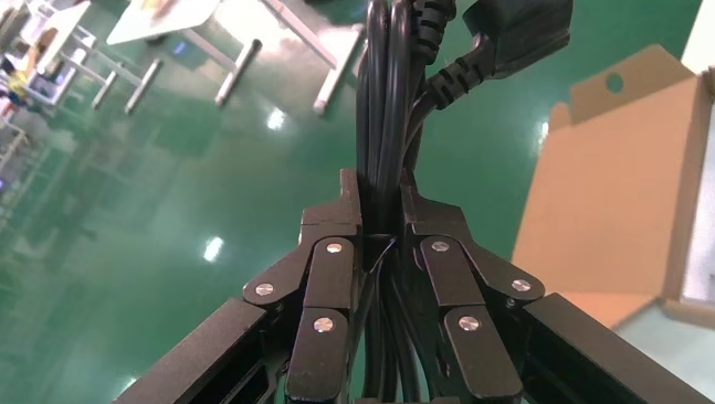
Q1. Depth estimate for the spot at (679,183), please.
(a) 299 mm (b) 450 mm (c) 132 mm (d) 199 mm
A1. (b)

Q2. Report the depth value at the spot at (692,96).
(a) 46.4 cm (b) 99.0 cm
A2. (a)

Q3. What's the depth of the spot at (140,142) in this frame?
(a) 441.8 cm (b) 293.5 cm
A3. (b)

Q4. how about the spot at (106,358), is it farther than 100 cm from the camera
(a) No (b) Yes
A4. (b)

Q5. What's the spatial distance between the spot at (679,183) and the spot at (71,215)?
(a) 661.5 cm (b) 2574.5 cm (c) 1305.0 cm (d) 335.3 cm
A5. (d)

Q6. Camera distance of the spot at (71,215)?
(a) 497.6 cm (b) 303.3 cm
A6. (b)

